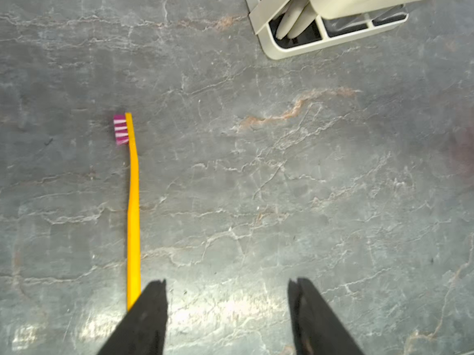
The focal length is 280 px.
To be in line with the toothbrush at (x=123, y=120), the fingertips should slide 0.08 metres left.
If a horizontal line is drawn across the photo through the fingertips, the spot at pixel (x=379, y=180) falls above it.
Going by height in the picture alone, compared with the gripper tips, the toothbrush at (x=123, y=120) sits higher.
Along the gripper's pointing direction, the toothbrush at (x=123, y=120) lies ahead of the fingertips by 0.15 metres.
